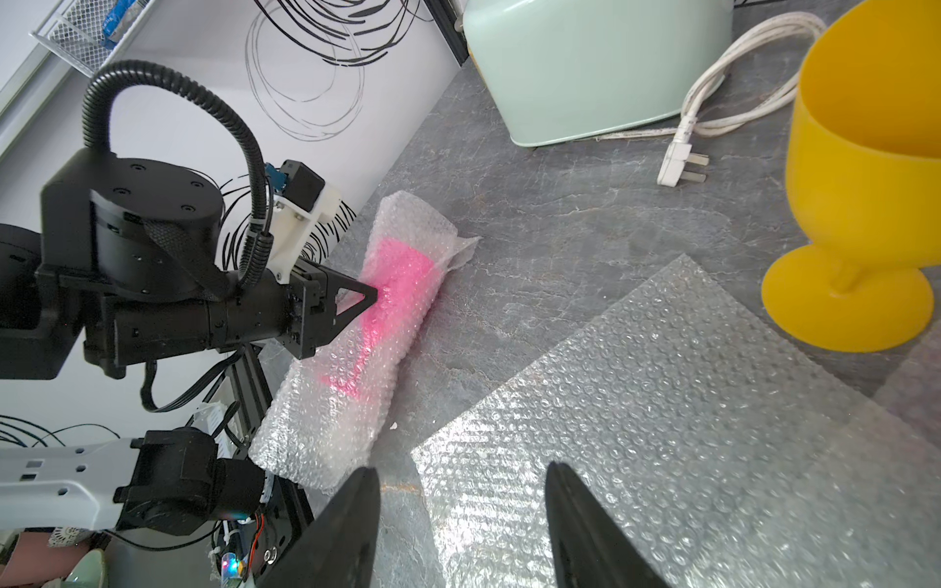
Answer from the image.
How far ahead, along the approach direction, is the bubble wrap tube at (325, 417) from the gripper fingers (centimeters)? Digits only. 18.5
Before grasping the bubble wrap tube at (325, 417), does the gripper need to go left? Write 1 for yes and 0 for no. 1
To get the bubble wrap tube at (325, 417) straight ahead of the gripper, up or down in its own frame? down
